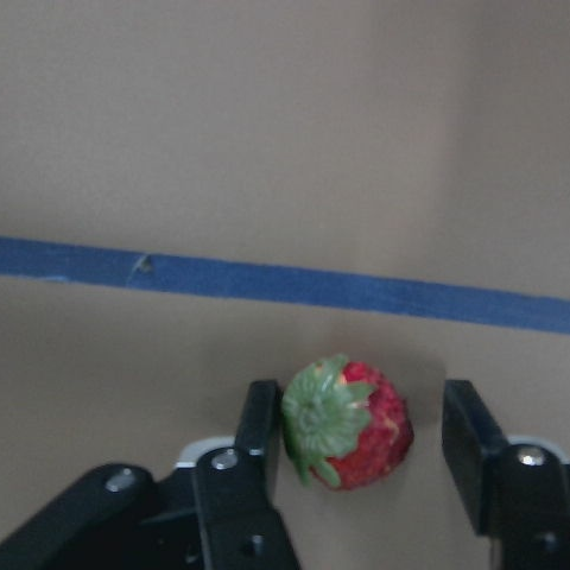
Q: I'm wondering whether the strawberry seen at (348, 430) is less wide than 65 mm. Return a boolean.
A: True
